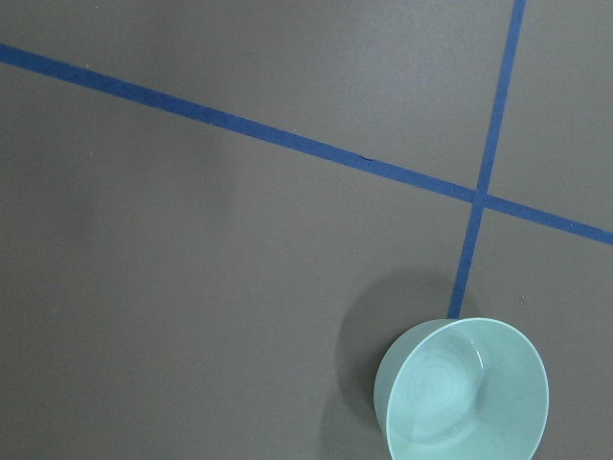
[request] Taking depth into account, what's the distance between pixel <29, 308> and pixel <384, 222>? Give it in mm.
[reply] 227 millimeters
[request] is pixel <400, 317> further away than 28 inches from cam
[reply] no
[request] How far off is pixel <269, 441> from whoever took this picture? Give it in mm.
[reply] 295 millimeters
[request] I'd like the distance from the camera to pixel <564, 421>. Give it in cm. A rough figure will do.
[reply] 35 centimeters
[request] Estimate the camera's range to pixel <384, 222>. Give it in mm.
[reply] 309 millimeters
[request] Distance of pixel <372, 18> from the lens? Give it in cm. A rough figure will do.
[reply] 30 centimeters
